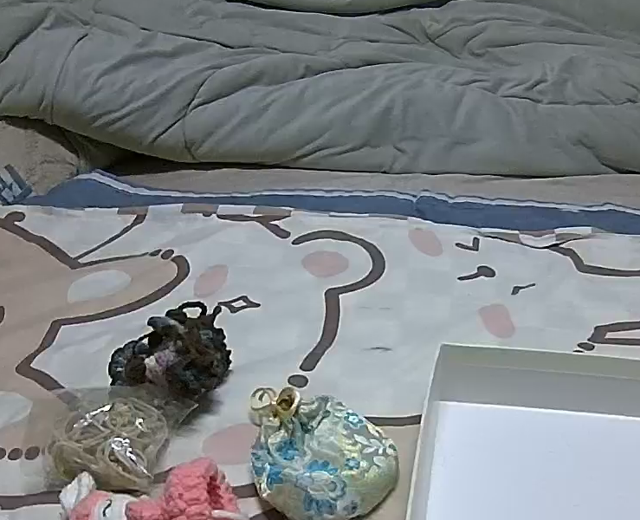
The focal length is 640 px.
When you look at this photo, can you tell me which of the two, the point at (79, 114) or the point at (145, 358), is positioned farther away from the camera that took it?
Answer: point at (79, 114)
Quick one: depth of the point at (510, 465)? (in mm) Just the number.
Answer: 387
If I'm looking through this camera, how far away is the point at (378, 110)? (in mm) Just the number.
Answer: 827
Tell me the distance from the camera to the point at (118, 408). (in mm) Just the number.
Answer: 409
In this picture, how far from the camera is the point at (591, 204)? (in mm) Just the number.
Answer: 726
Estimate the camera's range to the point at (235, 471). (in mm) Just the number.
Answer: 397
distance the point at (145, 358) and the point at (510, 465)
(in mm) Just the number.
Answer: 259
